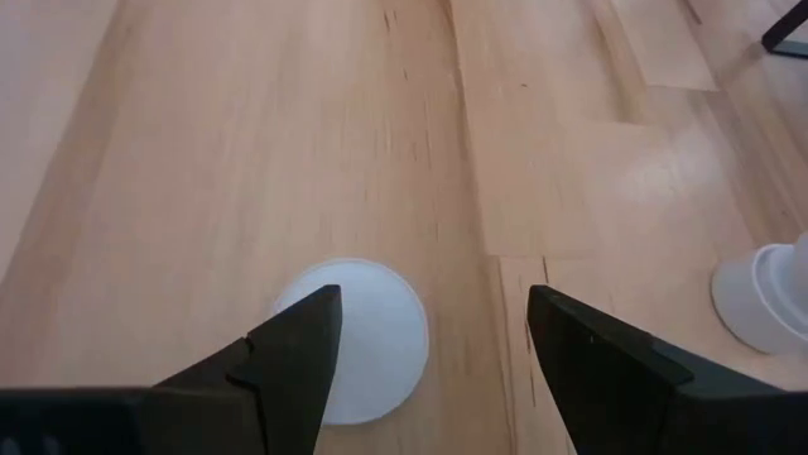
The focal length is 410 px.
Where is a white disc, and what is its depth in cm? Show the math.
Pixel: (385, 334)
Edge pixels: (328, 261), (392, 409)
Size in pixels = √((392 − 328)² + (409 − 261)²) = 161 px
Real size ≈ 4.4 cm
Depth = focal length × real size / size in pixels = 410 × 4.4 / 161 = 11.2 cm
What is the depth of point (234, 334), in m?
0.112
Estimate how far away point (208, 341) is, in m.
0.110
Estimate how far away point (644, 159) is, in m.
0.168
